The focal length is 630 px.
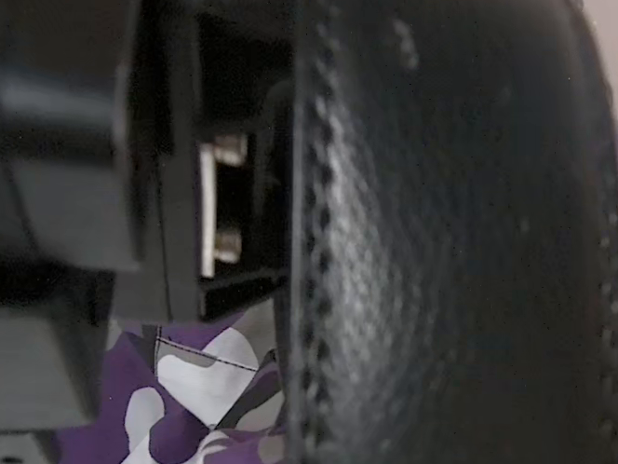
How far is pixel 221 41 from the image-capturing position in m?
0.080

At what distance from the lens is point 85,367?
8.3 centimetres

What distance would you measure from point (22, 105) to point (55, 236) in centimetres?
1.2

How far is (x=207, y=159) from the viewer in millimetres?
90

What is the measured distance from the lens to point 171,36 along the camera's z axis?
3.08 inches

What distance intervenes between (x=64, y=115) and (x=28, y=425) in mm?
44

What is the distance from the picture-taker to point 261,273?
0.114 m

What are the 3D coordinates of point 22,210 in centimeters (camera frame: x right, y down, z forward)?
(-2.5, -0.1, 6.5)

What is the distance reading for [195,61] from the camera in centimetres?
8.0

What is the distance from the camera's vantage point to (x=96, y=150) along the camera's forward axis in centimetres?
6.1

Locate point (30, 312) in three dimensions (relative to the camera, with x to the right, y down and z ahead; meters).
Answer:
(-0.027, 0.008, 0.070)

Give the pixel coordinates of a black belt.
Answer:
(450,378)

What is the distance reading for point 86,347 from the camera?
3.28 inches
